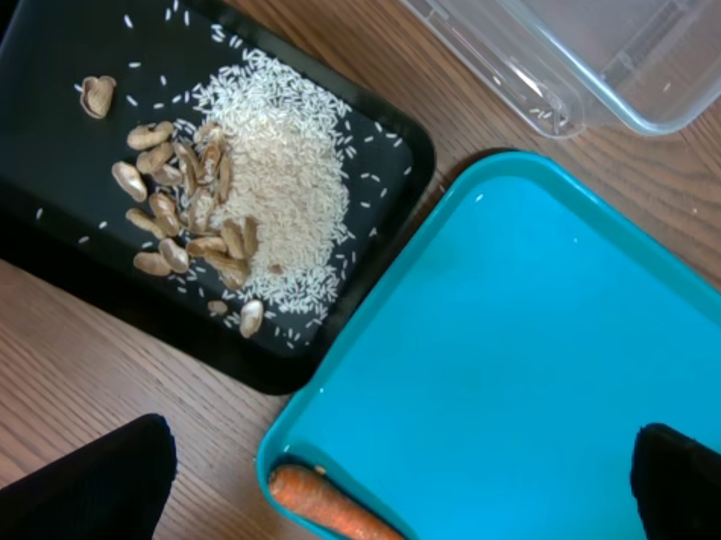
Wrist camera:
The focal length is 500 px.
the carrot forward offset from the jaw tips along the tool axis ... 16 centimeters
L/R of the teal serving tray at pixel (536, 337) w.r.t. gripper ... right
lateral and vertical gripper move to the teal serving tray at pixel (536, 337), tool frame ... 9 centimeters to the right and 12 centimeters down
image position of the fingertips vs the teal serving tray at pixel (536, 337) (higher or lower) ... lower
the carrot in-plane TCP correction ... 7 centimeters to the left and 21 centimeters down
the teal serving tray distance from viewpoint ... 34 centimeters
